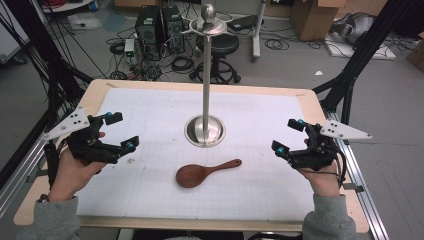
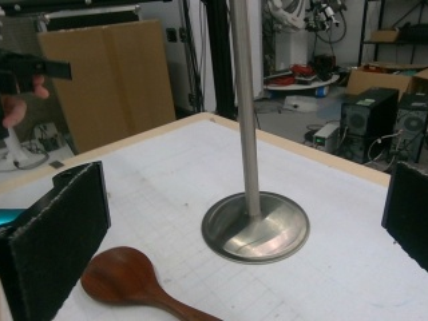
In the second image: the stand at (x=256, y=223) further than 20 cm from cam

Yes.

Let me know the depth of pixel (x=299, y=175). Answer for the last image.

About 50 cm.

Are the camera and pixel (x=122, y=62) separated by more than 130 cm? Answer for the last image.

Yes.

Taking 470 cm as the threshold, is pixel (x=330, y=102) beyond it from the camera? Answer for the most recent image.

No.

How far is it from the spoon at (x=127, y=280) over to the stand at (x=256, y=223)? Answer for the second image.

About 18 cm.

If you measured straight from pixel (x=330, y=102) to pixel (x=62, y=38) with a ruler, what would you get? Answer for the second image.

About 238 cm.

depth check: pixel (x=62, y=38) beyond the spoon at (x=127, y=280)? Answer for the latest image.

Yes.

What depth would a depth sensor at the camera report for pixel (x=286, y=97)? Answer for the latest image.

About 315 cm.

